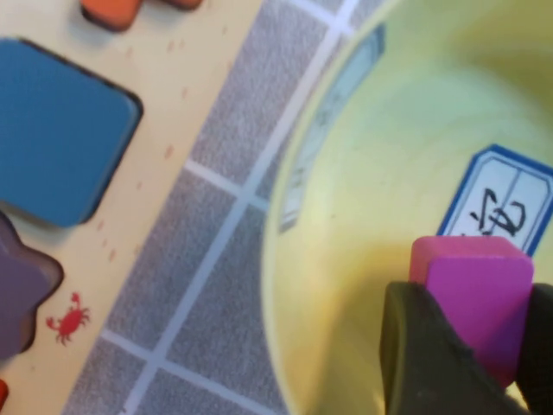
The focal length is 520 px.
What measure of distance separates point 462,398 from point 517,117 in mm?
89

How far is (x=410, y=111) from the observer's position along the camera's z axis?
0.433ft

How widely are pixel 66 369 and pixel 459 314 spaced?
9.8 centimetres

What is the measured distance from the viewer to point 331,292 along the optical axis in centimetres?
13.4

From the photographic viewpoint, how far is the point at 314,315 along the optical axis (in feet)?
0.42

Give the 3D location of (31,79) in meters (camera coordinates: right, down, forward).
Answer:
(-0.058, -0.031, 0.124)

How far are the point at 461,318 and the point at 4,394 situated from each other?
11.2 cm

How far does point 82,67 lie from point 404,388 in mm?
107

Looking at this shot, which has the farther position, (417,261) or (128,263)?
(128,263)

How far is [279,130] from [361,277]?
0.04 meters

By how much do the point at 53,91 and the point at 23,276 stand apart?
0.146ft

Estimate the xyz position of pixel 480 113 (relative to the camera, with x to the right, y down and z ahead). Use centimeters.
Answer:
(5.1, -2.5, 13.3)

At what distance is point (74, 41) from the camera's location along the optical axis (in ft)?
0.43

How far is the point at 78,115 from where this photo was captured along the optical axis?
125mm

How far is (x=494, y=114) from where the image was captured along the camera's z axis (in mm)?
133

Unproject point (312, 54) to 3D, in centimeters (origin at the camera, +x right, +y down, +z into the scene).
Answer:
(0.9, -4.0, 13.4)

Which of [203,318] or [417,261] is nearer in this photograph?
[417,261]

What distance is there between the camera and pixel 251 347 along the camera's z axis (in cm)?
13.9

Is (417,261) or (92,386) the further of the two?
(92,386)

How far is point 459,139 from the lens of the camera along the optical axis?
0.14 m

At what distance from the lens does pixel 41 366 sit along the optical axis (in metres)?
0.14
